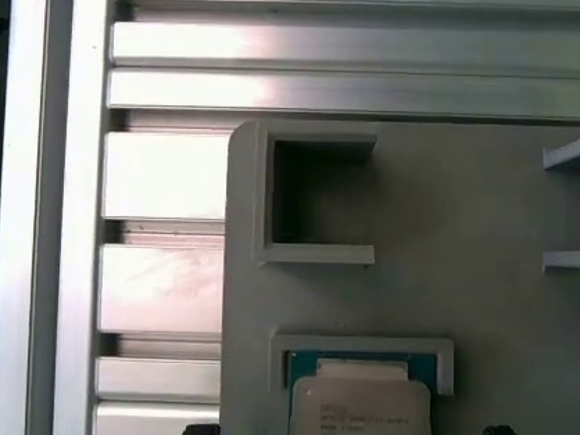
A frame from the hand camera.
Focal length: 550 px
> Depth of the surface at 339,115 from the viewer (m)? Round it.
Close to 0.20 m.
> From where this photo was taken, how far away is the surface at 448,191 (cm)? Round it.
Roughly 18 cm.
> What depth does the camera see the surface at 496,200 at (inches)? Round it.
About 7 in.
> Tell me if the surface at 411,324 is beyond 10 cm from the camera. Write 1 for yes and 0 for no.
1
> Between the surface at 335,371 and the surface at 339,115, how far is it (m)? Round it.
0.09 m
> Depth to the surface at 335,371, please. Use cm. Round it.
It's 17 cm away.
